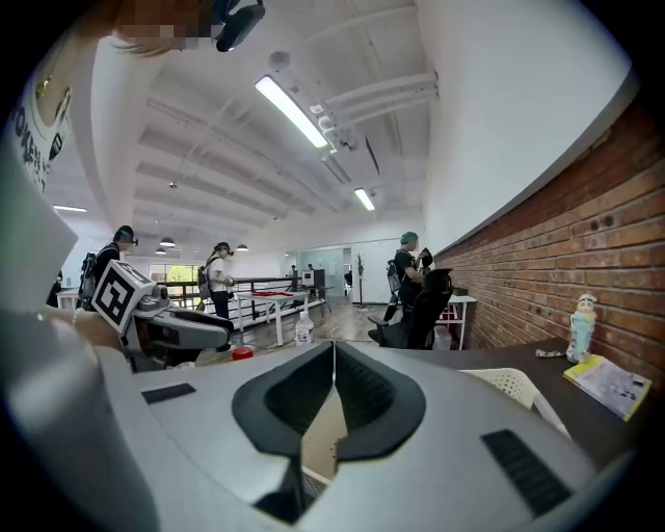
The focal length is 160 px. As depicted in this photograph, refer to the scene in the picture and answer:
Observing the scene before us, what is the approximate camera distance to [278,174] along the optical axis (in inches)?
126.60

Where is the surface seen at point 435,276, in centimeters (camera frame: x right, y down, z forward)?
(76.9, 9.9, 106.4)

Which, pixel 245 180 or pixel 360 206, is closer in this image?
pixel 245 180

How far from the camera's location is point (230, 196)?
13.098 ft

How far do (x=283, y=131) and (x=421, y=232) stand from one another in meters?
4.396

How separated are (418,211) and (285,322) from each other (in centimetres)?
496.4

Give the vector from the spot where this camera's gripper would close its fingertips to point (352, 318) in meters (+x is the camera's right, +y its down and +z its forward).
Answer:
(0.465, 1.290, 3.614)

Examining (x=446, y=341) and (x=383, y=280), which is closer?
(x=446, y=341)

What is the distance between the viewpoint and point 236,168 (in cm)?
307.7

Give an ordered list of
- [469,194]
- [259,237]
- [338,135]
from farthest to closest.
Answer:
[259,237] → [338,135] → [469,194]

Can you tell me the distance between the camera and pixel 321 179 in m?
3.760

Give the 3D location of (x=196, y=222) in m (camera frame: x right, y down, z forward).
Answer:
(-5.108, -1.529, 4.655)

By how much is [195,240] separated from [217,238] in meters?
0.863

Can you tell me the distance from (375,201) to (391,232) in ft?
3.686

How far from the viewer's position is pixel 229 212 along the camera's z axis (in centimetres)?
483.1

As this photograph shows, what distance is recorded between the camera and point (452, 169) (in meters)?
1.332

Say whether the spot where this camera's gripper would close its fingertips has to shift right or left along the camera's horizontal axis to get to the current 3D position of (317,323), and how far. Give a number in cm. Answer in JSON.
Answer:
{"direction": "left", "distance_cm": 36.8}

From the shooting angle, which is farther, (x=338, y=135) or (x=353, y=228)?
(x=353, y=228)

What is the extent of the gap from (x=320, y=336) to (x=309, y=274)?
1.928 metres

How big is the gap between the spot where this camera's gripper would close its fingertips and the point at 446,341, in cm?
218.5

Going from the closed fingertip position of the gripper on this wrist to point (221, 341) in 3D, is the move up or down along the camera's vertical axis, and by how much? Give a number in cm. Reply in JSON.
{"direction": "down", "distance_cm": 4.9}

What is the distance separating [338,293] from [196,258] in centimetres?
544.9

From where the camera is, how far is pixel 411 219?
4.547 metres

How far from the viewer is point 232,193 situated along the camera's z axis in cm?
402.3

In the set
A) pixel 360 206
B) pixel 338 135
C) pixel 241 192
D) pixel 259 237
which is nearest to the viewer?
pixel 338 135

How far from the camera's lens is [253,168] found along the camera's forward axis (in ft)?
10.444

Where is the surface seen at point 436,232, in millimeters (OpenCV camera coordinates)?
(2018, -622, 2733)
